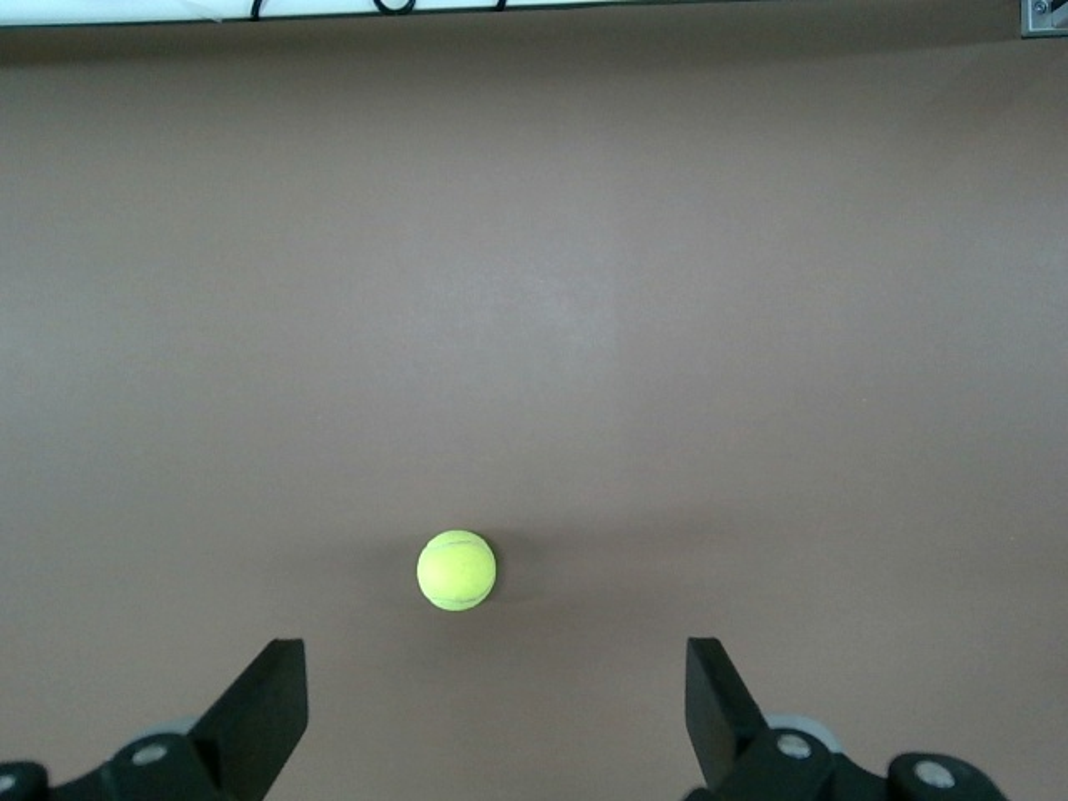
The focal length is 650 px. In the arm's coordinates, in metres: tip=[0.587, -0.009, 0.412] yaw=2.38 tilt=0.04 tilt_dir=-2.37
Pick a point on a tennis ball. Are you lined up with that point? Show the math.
Tennis ball: pixel (458, 566)
Going straight down, the gripper lands at: (527, 460)
Gap right in the image ~ -0.057 m
Gap up in the image ~ -0.079 m
Image right, in the arm's axes = (cos(yaw), sin(yaw)) = (cos(2.38), sin(2.38)) = (-0.724, 0.690)
Image up, in the arm's axes = (-sin(yaw), cos(yaw)) = (-0.690, -0.724)
Move = gap right * image right + gap up * image up = -0.057 * (-0.724, 0.690) + (-0.079) * (-0.690, -0.724) = (0.096, 0.018) m
New position = tip + move = (0.587, -0.009) + (0.096, 0.018) = (0.683, 0.009) m
Length of the move = sqrt(0.096**2 + 0.018**2) = 0.098 m
Lined up (within 0.02 m)? 0.098 >= 0.02, so no
